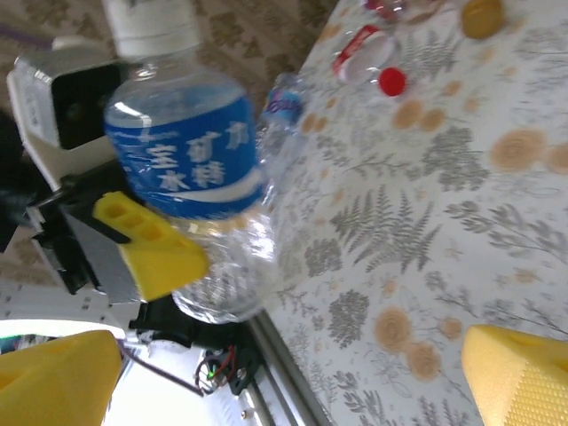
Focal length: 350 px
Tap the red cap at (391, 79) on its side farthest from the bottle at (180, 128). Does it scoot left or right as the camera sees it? left
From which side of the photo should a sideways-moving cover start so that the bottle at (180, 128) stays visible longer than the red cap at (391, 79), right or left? right
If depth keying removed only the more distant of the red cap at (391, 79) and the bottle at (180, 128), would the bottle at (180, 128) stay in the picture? yes
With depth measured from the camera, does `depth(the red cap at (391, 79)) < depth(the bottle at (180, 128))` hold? no
